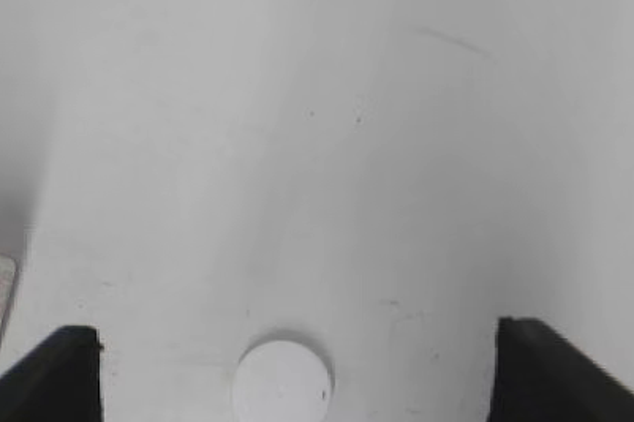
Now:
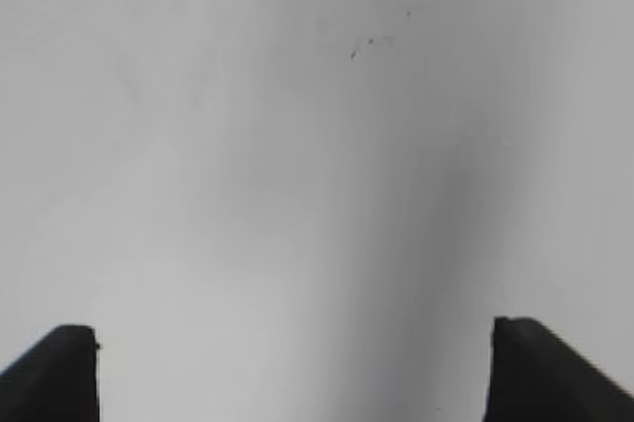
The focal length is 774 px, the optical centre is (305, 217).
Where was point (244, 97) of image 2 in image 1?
out of view
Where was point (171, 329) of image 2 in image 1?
out of view
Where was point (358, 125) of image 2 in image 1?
out of view
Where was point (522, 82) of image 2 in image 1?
out of view
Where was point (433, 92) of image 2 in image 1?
out of view
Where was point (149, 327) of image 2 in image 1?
out of view
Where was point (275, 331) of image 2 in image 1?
out of view
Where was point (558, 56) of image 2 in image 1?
out of view
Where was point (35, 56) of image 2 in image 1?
out of view
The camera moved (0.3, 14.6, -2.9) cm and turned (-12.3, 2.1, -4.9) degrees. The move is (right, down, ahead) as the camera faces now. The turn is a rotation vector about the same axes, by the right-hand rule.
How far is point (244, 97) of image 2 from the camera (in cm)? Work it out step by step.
Match in image 1: out of view, so can't triangulate
Depth ≈ 35.2 cm
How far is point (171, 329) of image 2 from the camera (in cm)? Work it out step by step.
Match in image 1: out of view, so can't triangulate
Depth ≈ 35.3 cm
